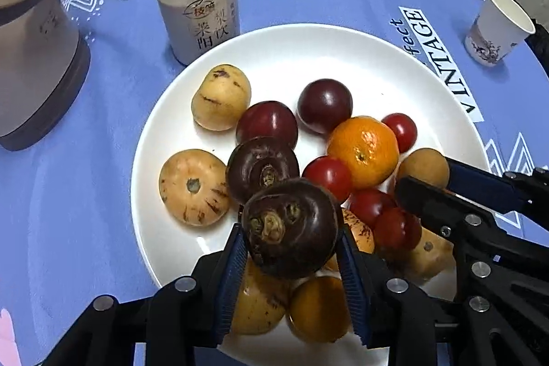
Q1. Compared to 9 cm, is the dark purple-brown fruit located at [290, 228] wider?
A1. no

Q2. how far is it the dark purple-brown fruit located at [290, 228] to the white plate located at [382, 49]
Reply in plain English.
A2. About 18.7 cm, straight-line.

